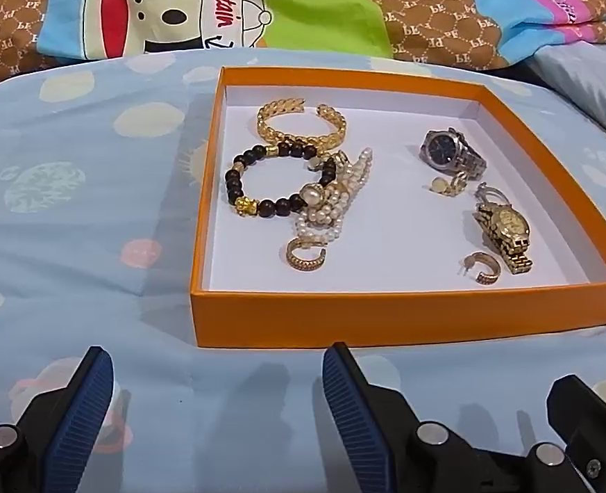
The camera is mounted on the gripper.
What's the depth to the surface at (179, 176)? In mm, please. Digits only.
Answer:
233
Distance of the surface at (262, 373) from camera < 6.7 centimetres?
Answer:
nope
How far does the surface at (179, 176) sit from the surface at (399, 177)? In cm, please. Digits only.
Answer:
13
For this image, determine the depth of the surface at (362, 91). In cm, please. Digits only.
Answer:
31
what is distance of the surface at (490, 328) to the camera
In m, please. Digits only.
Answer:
0.16
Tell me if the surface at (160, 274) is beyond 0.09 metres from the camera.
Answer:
yep
